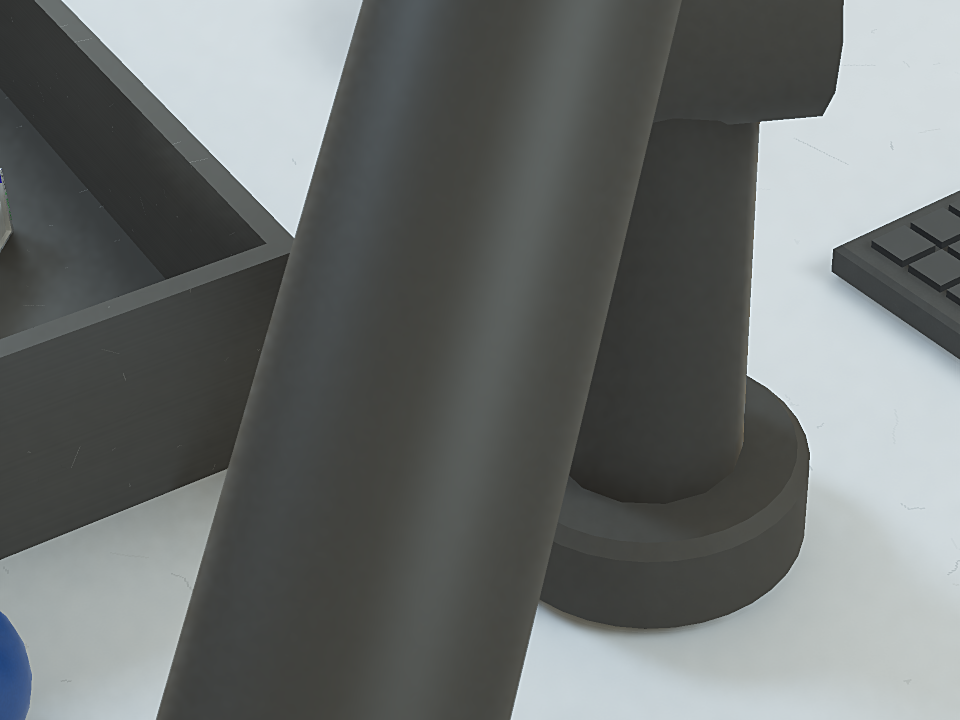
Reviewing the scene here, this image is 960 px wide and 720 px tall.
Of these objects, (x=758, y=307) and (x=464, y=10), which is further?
(x=758, y=307)

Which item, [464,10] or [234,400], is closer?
[464,10]

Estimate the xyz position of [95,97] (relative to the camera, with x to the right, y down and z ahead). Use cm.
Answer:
(-14.1, -9.6, 79.4)

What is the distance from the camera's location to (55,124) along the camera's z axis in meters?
0.855

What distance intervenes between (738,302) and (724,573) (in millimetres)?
83

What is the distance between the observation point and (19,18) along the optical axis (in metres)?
0.847

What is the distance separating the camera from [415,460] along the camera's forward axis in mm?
352

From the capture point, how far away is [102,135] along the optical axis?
80.3 cm

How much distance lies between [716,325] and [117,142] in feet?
0.912

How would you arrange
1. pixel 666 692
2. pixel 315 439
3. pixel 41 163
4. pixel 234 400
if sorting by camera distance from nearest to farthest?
pixel 315 439
pixel 666 692
pixel 234 400
pixel 41 163

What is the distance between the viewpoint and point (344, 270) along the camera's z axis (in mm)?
366

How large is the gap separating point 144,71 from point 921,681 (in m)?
0.456

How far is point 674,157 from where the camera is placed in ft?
1.861

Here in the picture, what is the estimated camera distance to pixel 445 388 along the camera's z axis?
35.6 centimetres

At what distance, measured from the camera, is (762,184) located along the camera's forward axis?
0.838 m

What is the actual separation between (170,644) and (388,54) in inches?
12.36

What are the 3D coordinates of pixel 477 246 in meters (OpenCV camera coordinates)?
(0.000, -0.019, 0.363)

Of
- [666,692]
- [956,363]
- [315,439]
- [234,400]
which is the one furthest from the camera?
[956,363]

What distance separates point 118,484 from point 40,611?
0.051 m

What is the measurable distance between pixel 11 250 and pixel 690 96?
1.156 ft

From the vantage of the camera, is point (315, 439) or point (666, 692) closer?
point (315, 439)

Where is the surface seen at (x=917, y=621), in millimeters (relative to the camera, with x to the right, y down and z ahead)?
(131, 78, 648)

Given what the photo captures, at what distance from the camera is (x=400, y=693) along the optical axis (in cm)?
34.2
